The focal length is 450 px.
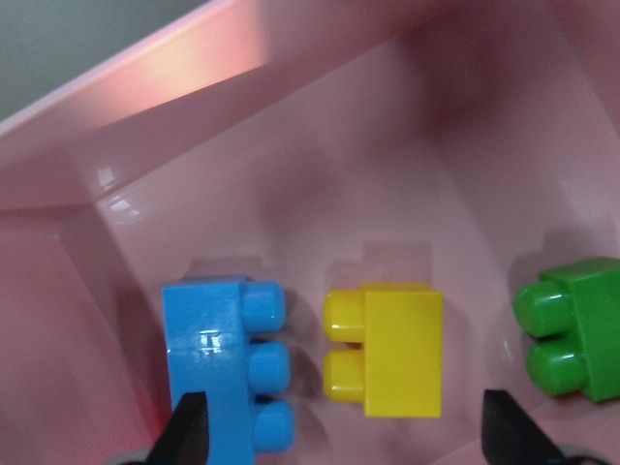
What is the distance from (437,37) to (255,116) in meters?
0.11

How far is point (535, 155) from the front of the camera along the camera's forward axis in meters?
0.25

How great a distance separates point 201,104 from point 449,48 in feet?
0.46

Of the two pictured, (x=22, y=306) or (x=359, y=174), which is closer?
(x=22, y=306)

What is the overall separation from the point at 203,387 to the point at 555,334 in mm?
186

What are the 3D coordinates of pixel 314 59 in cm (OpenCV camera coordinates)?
(0.1, -8.7, 22.3)

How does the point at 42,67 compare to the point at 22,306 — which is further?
the point at 42,67

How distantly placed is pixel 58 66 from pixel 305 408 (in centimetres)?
23.9

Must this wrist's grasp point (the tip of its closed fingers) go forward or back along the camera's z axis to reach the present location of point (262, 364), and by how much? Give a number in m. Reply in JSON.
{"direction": "forward", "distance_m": 0.066}

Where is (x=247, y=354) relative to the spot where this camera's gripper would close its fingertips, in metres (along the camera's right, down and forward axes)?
(-0.045, 0.002, 0.065)

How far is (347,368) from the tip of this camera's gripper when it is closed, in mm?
68

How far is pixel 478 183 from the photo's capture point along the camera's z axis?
0.820ft

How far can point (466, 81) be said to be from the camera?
0.814ft

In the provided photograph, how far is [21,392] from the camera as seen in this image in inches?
6.99

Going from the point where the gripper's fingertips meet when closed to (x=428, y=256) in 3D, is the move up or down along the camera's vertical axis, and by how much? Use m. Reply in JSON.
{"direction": "up", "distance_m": 0.045}

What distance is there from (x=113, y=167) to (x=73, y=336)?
0.09 m

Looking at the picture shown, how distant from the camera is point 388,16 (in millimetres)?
221

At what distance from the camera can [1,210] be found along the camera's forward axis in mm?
201

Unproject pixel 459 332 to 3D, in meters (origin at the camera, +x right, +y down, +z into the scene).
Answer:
(0.083, 0.056, 0.254)

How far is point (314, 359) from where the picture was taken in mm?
255

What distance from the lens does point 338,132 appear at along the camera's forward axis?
250 mm

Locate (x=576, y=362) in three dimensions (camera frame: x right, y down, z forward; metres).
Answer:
(0.134, 0.065, 0.227)

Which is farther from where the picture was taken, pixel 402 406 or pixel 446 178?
pixel 446 178

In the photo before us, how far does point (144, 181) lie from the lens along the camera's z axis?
0.25 metres

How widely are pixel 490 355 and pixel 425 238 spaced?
76mm
